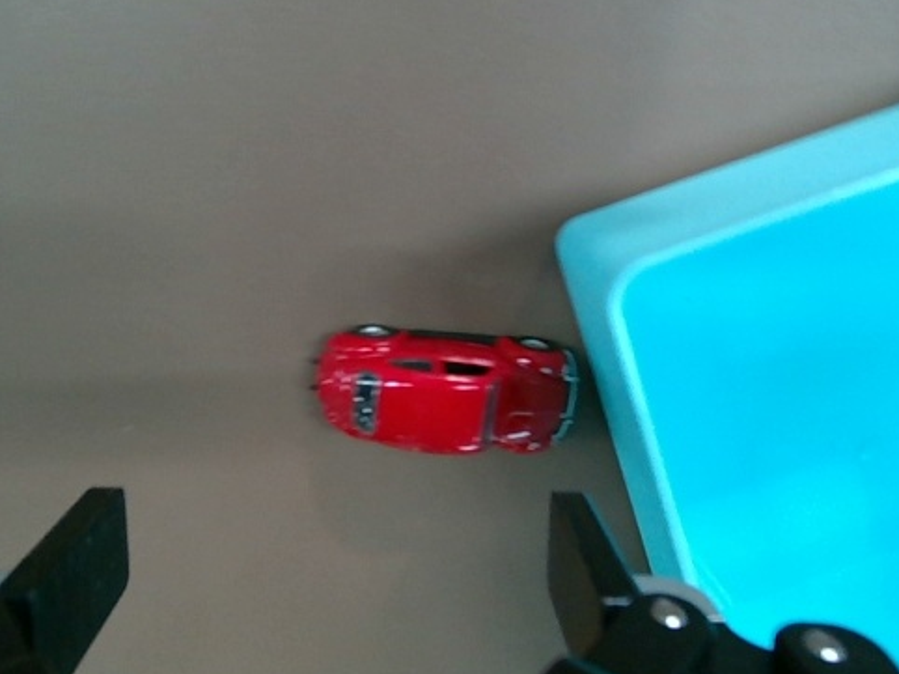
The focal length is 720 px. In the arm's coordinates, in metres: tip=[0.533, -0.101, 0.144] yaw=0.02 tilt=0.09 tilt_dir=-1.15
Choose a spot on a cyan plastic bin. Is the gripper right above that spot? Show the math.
Cyan plastic bin: at (780, 307)
Spot straight below the gripper: (351, 316)
Gap right in the image ≈ 0.189 m
Gap up in the image ≈ -0.001 m
Image right, in the arm's axes = (cos(yaw), sin(yaw)) = (cos(0.02), sin(0.02)) = (1.000, 0.020)
Image up, in the arm's axes = (-sin(yaw), cos(yaw)) = (-0.020, 1.000)
Move = gap right · image right + gap up · image up = 0.189 · (1.000, 0.020) + (-0.001) · (-0.020, 1.000) = (0.189, 0.003) m
New position = tip + move = (0.533, -0.101) + (0.189, 0.003) = (0.722, -0.098) m
Distance to move = √(0.189² + 0.003²) = 0.189 m
Lined up (within 0.02 m)? 0.189 ≥ 0.02, so no
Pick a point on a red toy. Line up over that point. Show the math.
Red toy: at (418, 391)
Spot straight below the gripper: (351, 316)
Gap right in the image ≈ 0.027 m
Gap up in the image ≈ -0.023 m
Image right, in the arm's axes = (cos(yaw), sin(yaw)) = (cos(0.02), sin(0.02)) = (1.000, 0.020)
Image up, in the arm's axes = (-sin(yaw), cos(yaw)) = (-0.020, 1.000)
Move = gap right · image right + gap up · image up = 0.027 · (1.000, 0.020) + (-0.023) · (-0.020, 1.000) = (0.027, -0.022) m
New position = tip + move = (0.533, -0.101) + (0.027, -0.022) = (0.560, -0.123) m
Distance to move = √(0.027² + (-0.022)²) = 0.035 m
Lined up before the move (within 0.02 m)? 0.035 ≥ 0.02, so no
